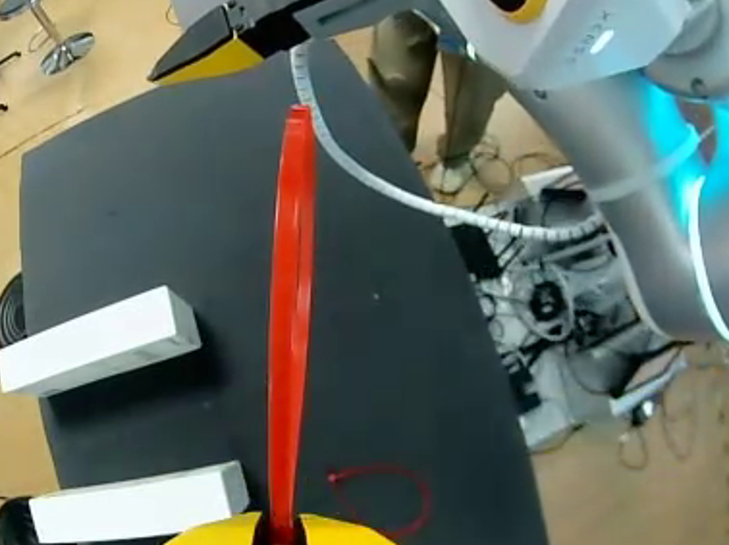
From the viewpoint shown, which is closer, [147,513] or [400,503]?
[147,513]

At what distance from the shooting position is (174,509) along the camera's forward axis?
0.35m

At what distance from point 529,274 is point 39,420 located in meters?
1.86

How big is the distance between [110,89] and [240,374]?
74.42 inches

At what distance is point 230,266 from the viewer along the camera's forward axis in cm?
56.6

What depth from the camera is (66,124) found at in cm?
154.1

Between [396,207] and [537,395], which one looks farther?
[537,395]

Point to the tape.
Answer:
[292,309]

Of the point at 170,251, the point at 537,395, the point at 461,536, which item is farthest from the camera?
the point at 537,395

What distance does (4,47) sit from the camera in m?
1.79

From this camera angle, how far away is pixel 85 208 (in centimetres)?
57.5

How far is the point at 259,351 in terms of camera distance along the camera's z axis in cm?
53.1

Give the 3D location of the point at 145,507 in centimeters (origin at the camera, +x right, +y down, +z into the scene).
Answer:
(-23.5, 25.6, 34.7)

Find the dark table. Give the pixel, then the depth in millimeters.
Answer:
(107, 155), 613 millimeters

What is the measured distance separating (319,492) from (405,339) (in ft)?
0.78

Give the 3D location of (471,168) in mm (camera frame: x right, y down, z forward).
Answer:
(446, -433, 1609)

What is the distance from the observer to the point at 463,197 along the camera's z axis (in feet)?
5.13

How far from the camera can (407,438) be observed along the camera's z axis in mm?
516

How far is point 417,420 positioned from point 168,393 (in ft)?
1.14
